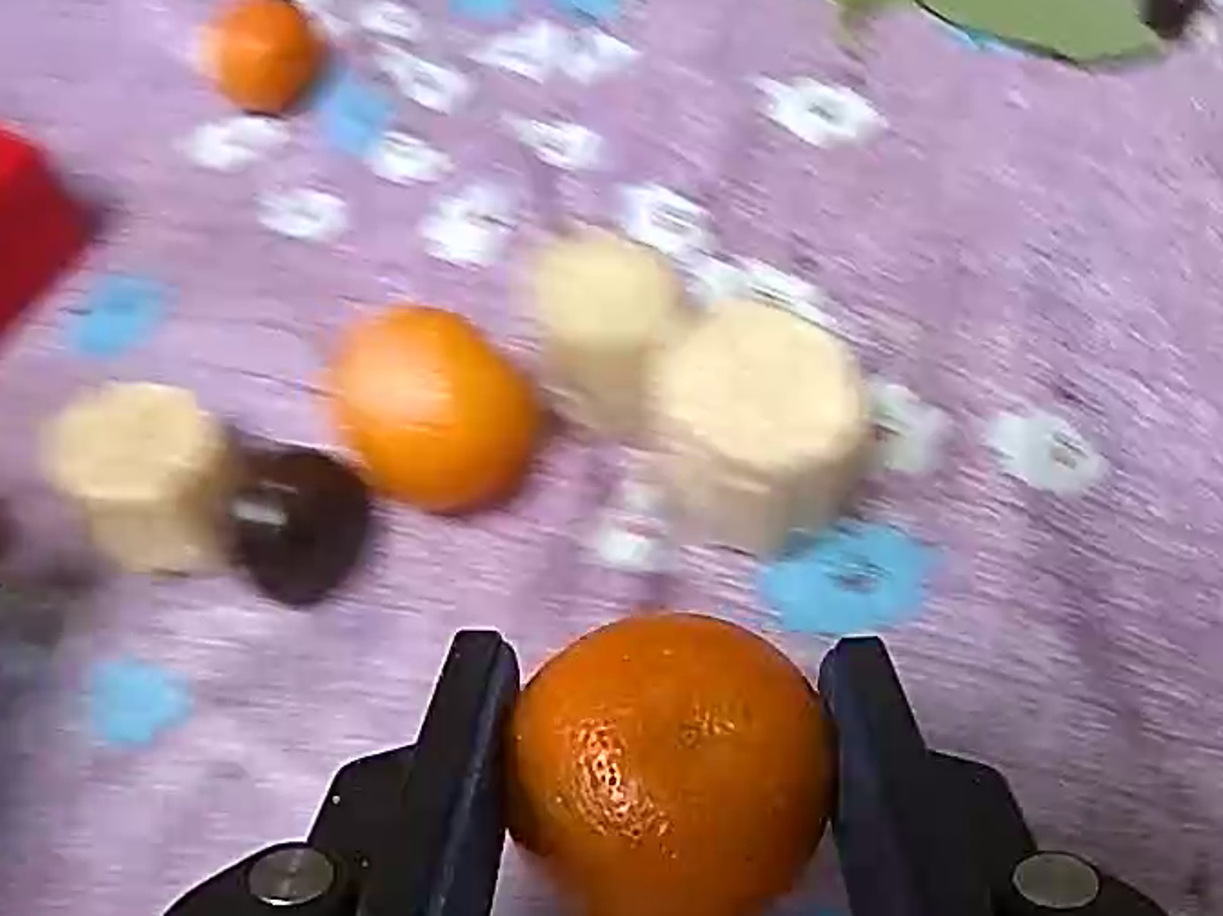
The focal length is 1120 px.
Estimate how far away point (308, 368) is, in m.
0.23
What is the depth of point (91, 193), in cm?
27.9
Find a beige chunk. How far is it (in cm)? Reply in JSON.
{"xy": [760, 395], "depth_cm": 17.1}
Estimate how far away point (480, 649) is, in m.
0.12
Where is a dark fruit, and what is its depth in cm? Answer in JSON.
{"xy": [295, 511], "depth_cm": 17.7}
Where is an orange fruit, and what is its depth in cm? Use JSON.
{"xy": [669, 789], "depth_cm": 9.9}
